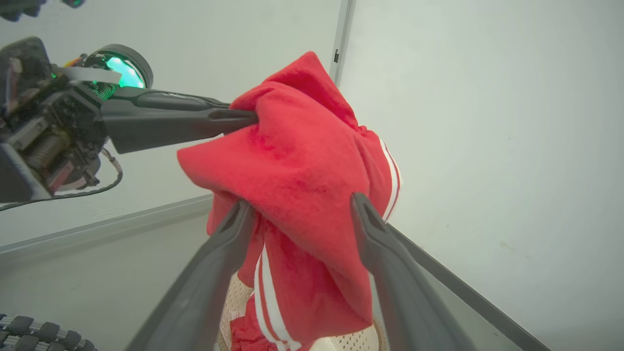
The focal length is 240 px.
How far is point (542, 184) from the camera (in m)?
0.44
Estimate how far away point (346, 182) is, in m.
0.12
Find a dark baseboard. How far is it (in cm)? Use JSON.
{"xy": [514, 332], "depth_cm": 53.3}
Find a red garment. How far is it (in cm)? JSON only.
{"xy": [291, 164], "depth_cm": 11.9}
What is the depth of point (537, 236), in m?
0.47
